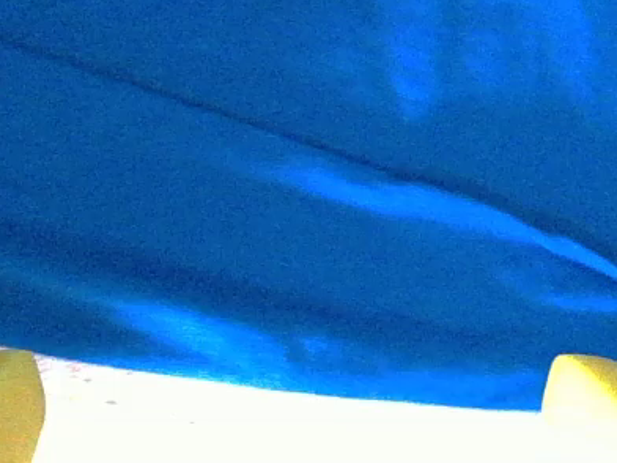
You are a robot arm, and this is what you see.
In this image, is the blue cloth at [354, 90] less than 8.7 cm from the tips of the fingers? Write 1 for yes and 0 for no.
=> 0
